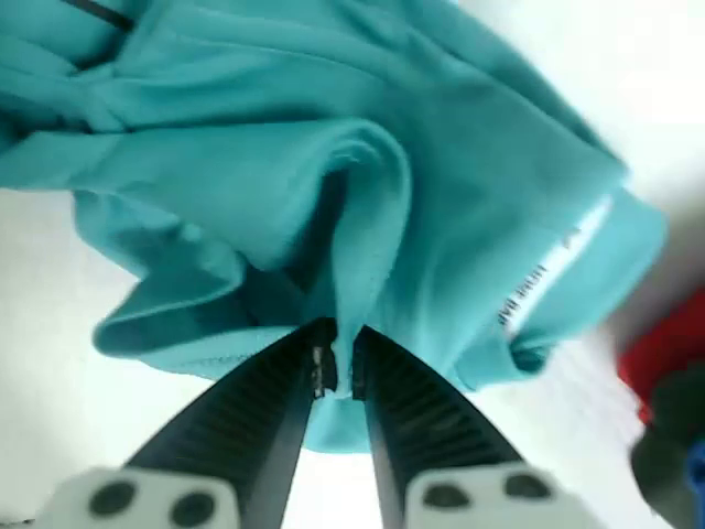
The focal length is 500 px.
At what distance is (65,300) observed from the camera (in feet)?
0.55

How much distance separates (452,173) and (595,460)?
0.444ft

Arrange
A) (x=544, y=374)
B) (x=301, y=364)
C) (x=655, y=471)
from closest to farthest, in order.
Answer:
(x=301, y=364)
(x=655, y=471)
(x=544, y=374)

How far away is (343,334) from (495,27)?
88 mm

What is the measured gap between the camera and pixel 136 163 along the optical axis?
0.388 feet

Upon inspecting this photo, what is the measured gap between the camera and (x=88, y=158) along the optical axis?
11.7cm

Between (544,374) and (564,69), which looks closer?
(564,69)

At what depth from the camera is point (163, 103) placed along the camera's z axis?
4.81 inches

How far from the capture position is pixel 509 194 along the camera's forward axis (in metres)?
0.12

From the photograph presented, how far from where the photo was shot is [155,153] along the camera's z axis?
0.390 feet

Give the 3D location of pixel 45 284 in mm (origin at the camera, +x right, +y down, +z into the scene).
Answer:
(-104, 7, 165)

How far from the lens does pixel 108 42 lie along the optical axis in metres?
0.13

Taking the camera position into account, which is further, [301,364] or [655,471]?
[655,471]

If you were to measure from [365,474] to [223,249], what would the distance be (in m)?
0.12

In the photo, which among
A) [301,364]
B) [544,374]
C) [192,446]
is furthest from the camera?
[544,374]

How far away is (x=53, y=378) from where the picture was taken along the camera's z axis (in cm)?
18.1

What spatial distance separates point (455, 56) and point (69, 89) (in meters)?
0.09

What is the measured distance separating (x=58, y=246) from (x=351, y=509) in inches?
5.85

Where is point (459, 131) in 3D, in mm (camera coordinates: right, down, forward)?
(24, -33, 123)

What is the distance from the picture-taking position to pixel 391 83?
0.417 ft

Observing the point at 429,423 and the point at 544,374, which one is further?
the point at 544,374

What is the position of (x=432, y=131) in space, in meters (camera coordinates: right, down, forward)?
(0.018, -0.034, 0.125)

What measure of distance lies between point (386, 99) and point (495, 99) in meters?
0.03
